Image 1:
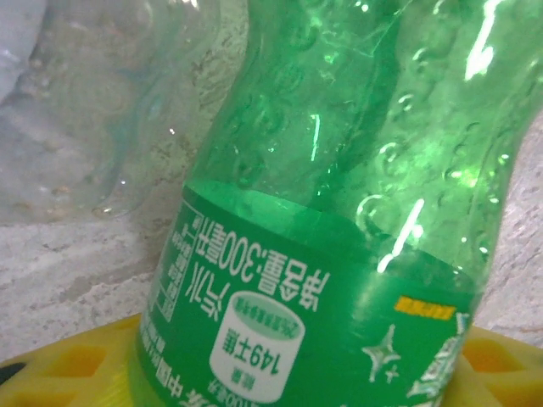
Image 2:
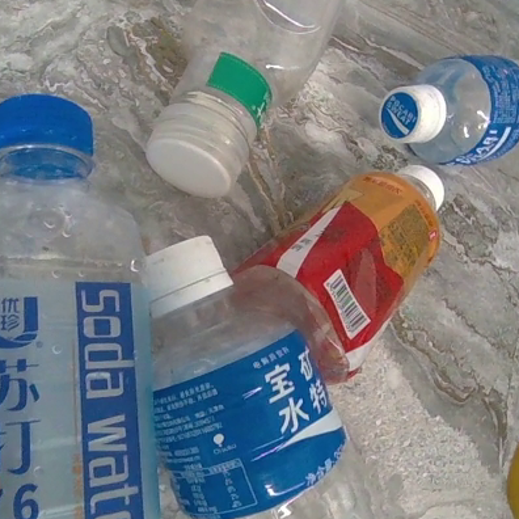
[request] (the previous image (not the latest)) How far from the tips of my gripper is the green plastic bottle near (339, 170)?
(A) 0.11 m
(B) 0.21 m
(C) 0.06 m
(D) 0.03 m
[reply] (C)
